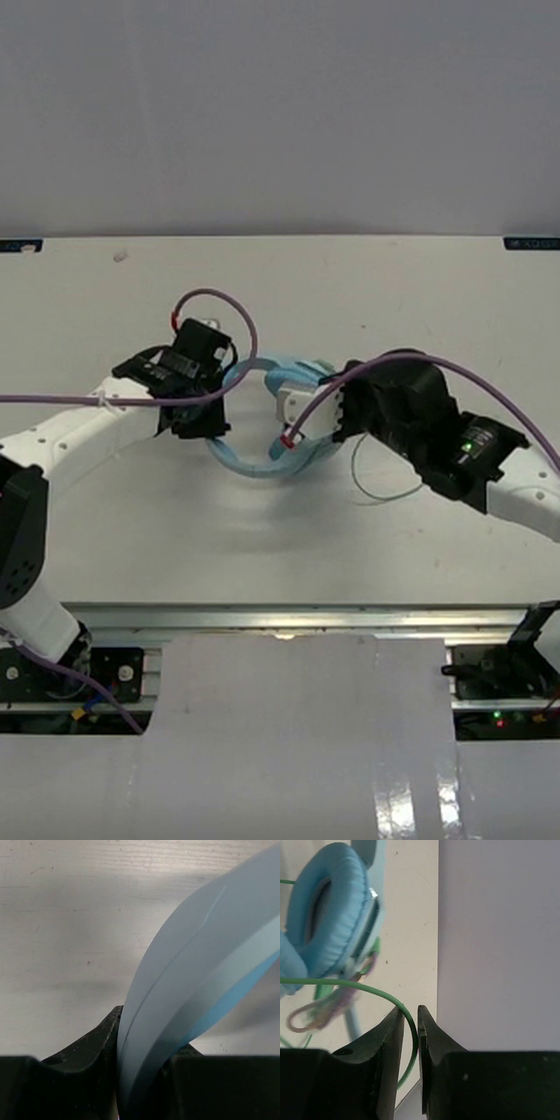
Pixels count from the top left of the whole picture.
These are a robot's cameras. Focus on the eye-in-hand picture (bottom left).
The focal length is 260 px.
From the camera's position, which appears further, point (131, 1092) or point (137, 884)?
point (137, 884)

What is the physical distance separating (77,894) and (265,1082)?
179 mm

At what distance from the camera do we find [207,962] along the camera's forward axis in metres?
0.06

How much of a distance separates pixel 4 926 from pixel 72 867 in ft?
0.21

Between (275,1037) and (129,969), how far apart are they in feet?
0.51

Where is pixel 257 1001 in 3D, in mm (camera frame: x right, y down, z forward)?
(104, 19, 228)

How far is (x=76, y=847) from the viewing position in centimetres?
17.6

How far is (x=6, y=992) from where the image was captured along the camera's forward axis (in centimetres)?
20.5

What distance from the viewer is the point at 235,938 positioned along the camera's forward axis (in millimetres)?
59

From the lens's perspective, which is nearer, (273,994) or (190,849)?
(190,849)

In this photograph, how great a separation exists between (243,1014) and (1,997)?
20.2cm

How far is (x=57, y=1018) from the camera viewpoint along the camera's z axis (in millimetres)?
216

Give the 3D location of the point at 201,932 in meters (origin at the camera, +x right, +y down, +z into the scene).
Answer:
(0.016, -0.012, 0.069)

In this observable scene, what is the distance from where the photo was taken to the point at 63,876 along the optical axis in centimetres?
18.2

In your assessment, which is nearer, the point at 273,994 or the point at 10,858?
the point at 10,858

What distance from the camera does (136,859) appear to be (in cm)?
18.2

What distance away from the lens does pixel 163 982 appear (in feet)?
0.24
